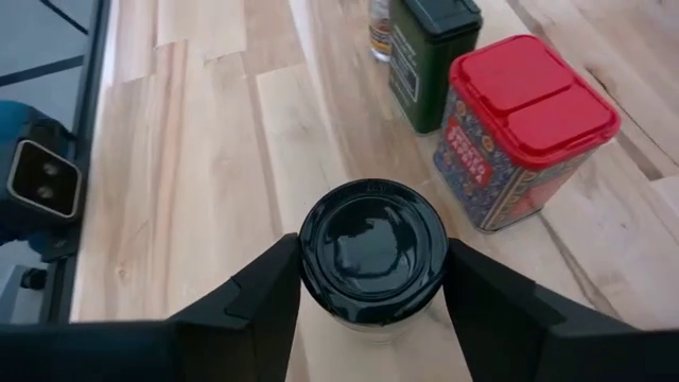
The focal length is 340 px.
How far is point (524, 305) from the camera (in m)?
0.065
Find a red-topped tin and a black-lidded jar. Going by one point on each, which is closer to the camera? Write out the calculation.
Red-topped tin: at (545, 116), depth ≈ 13.9 cm
Black-lidded jar: at (373, 239), depth ≈ 9.9 cm
Comparison: 9.9 < 13.9
Answer: black-lidded jar
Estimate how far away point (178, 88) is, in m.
0.292
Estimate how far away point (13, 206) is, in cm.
20.0
